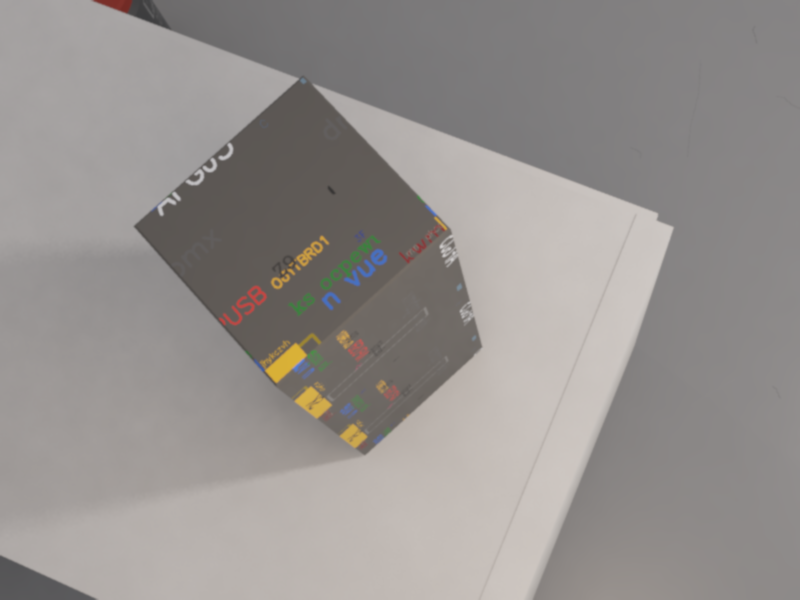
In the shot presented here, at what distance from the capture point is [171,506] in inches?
25.60

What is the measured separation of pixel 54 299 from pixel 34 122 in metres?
0.09

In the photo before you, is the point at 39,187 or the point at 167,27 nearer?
the point at 39,187

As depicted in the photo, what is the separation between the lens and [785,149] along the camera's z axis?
0.98m

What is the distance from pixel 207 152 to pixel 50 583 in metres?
0.41

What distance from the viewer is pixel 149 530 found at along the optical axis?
649 millimetres

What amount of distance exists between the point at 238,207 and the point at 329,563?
239 mm

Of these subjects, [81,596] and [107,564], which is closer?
[107,564]

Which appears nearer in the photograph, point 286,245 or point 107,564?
point 286,245

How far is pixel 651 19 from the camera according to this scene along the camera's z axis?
1.00 metres

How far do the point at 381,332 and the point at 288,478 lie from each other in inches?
7.30

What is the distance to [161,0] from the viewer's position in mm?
1044

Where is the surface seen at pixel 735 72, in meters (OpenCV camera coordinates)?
(0.228, -0.155, 0.991)

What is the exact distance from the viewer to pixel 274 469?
64.9 cm

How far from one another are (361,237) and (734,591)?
1.863ft

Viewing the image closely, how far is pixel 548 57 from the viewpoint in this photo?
3.302 feet

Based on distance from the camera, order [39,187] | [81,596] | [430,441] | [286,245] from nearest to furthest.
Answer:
[286,245], [430,441], [39,187], [81,596]

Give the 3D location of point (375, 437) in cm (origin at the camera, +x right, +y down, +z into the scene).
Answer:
(-1.1, 5.9, 62.8)

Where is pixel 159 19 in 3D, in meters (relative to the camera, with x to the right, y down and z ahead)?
(-0.159, -0.186, 0.963)

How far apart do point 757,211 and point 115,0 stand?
438 millimetres

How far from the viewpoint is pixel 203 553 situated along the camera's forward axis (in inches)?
25.38

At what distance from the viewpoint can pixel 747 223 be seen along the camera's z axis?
3.180 feet

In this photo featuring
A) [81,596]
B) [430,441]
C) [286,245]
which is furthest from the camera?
[81,596]
